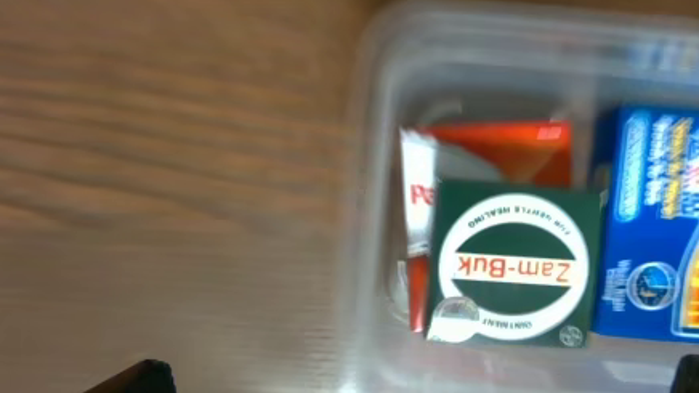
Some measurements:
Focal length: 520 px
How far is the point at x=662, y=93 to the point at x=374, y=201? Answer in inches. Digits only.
5.7
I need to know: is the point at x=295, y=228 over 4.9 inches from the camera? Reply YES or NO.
YES
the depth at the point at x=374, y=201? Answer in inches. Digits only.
10.3
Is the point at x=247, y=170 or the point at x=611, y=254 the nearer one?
point at x=611, y=254
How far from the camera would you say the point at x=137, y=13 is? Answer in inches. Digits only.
10.5
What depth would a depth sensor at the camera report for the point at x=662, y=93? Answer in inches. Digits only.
8.7
